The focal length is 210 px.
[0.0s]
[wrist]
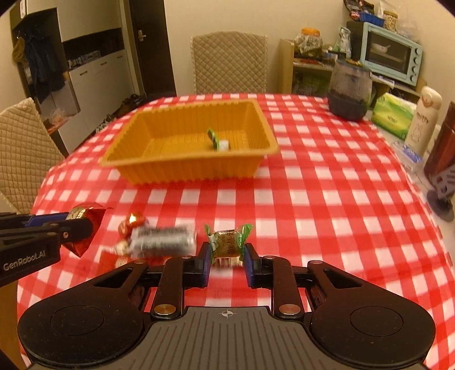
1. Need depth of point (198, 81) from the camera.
110.8 centimeters.
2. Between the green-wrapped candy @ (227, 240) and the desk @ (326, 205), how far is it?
21.3 centimeters.
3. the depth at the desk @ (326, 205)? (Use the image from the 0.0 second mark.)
29.6 centimeters.
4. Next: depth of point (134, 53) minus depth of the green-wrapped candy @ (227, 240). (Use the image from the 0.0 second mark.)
225.1 centimeters.
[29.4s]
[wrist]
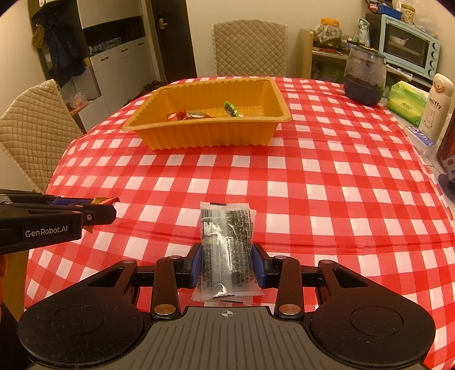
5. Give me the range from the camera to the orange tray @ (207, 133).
33.0 centimeters.
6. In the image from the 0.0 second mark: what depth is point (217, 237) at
14.6 centimeters.
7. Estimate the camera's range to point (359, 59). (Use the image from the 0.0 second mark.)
83.5 centimeters.
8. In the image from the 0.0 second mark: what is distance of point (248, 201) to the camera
31.1 centimeters.
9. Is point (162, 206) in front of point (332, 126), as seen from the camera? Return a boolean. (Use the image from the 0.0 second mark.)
True
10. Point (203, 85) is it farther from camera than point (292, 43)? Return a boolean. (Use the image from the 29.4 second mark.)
False
